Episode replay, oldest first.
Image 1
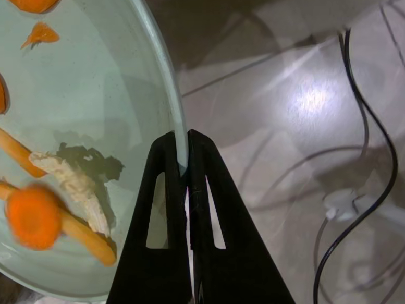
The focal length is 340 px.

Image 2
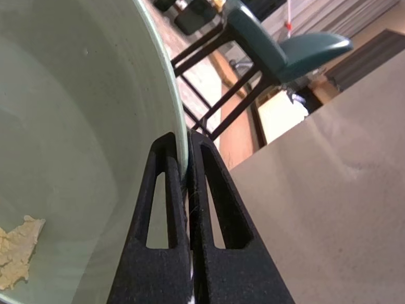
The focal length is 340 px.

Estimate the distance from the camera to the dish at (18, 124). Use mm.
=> 176 mm.
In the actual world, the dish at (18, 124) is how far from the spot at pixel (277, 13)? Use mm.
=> 4388 mm.
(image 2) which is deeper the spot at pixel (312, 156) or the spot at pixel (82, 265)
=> The spot at pixel (312, 156).
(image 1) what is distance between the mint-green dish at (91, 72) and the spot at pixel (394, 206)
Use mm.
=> 510 mm.
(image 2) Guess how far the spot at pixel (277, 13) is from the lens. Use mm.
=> 4141 mm.
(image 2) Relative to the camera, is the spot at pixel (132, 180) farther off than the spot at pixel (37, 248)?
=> Nope.
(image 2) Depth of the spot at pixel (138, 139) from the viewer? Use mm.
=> 150 mm.
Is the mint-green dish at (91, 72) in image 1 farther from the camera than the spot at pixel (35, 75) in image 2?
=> Nope.
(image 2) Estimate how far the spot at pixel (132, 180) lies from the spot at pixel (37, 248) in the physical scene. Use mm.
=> 79 mm.
